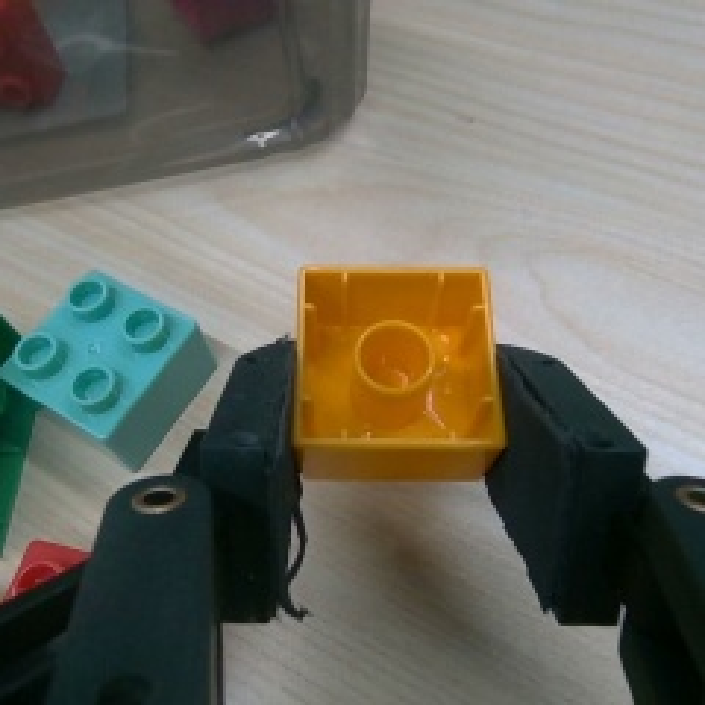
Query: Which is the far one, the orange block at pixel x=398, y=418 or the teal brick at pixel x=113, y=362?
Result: teal brick
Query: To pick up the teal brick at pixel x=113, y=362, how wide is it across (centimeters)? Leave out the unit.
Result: 3.5
